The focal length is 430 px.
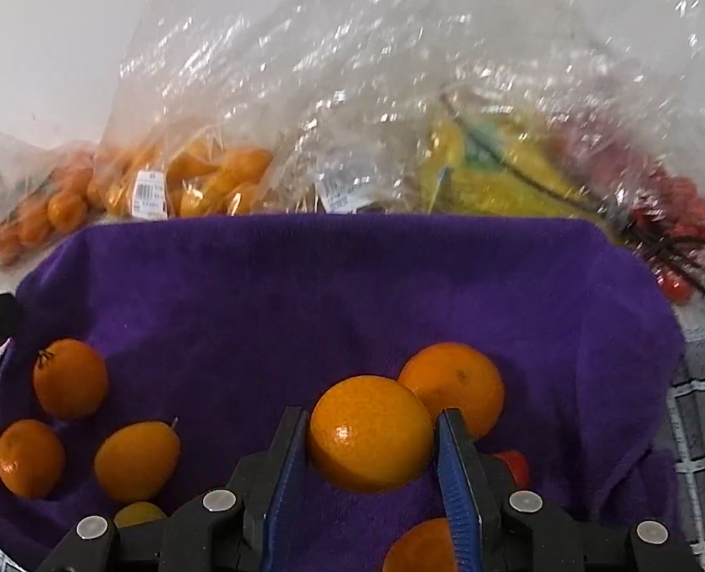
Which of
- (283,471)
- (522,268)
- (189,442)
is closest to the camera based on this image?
(283,471)

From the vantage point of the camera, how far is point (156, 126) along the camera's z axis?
29.2 centimetres

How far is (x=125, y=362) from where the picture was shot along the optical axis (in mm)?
217

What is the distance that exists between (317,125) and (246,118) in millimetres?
58

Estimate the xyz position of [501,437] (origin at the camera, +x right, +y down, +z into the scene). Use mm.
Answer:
(61, 62, 162)

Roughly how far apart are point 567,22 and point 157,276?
0.264m

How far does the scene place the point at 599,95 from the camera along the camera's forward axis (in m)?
0.172

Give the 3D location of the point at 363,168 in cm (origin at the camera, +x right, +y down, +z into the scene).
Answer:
(0.6, -7.0, 25.1)

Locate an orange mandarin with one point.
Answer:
[370, 433]

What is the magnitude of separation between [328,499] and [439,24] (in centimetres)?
24.5

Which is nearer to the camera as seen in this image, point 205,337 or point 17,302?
point 17,302

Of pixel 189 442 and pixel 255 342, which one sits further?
pixel 255 342

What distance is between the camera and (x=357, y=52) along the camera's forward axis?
9.61 inches

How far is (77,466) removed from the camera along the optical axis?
172 millimetres

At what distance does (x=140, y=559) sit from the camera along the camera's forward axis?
6.2 cm

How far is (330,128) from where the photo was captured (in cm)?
26.0

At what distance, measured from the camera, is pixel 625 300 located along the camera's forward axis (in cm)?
16.6

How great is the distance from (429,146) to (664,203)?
14.9 cm
